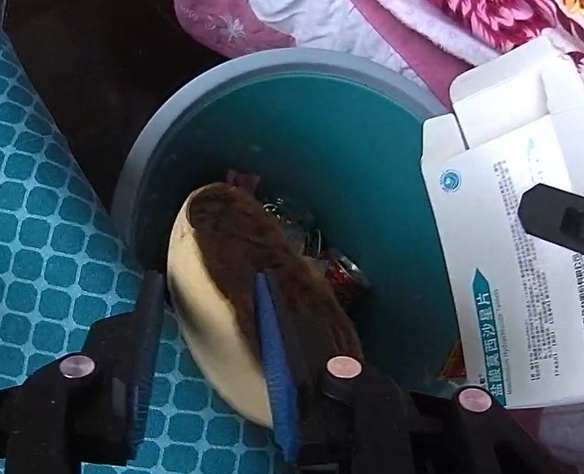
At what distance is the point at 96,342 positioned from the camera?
88 mm

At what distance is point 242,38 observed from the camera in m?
0.498

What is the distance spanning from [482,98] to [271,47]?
1.186ft

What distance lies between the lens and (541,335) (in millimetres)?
156

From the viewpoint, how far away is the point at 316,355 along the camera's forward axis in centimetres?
9.3

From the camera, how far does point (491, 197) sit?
16.3 centimetres

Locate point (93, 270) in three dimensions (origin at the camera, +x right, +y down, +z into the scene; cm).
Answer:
(-6.5, 1.2, 13.5)

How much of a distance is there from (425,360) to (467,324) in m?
0.124

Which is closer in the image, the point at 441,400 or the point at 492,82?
the point at 441,400

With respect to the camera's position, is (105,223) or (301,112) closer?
(105,223)

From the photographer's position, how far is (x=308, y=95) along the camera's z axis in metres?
0.281

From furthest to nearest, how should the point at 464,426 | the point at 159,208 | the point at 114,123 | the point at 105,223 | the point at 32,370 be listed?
1. the point at 114,123
2. the point at 159,208
3. the point at 105,223
4. the point at 32,370
5. the point at 464,426

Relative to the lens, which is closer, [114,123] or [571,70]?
[571,70]

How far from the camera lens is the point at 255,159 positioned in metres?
0.342

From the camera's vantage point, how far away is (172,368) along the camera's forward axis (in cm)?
13.7

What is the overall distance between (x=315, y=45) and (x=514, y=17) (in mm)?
225

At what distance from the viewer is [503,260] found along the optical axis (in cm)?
16.3

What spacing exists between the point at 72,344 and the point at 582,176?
0.191 metres

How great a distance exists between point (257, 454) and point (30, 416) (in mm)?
95

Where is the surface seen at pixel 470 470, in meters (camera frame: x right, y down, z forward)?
(0.031, 0.039, 0.063)

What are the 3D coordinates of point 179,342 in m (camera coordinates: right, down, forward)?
(-0.036, 0.036, 0.141)

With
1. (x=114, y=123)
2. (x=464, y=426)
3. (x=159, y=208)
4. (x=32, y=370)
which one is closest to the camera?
(x=464, y=426)

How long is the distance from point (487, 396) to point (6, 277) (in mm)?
145
